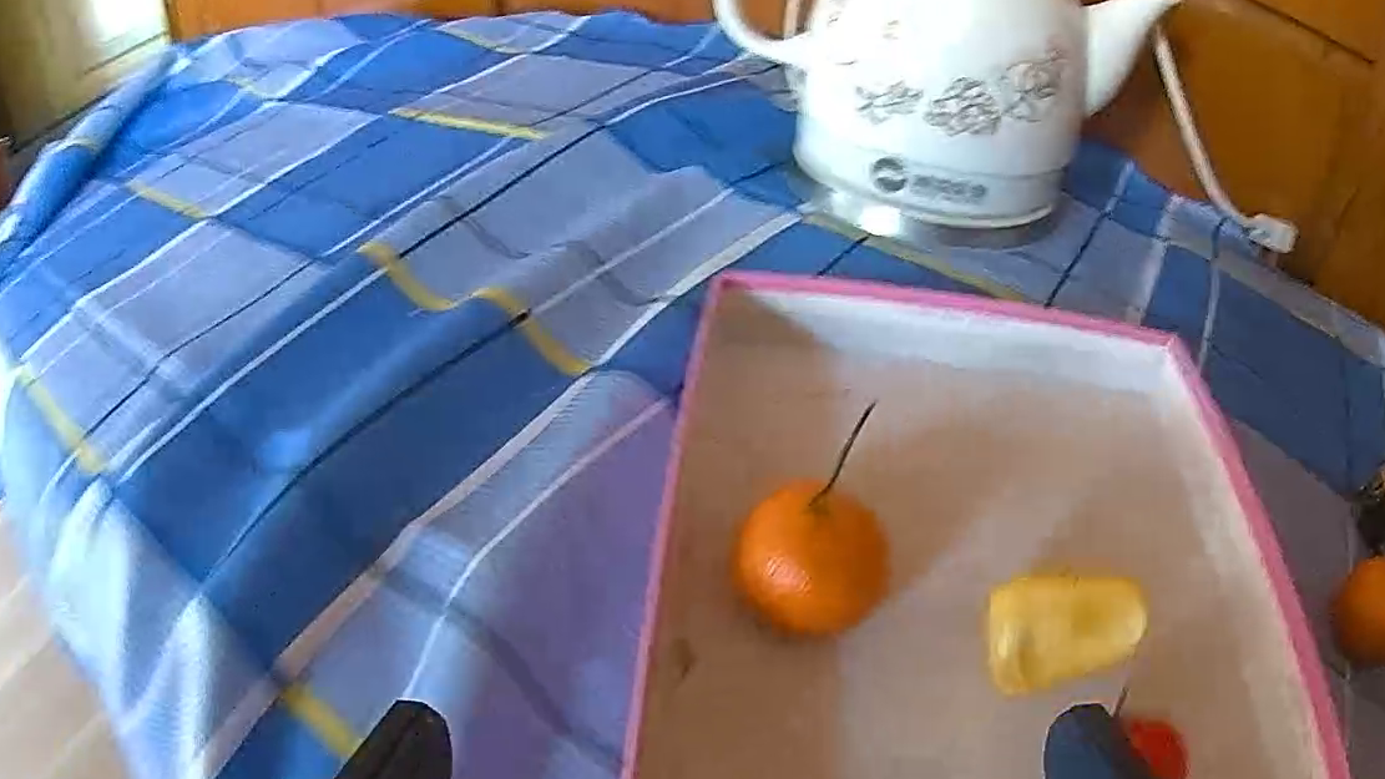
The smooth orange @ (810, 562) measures 0.041 m across.
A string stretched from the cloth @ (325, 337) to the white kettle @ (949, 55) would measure 0.297 m.
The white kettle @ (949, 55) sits 0.298 m from the camera.
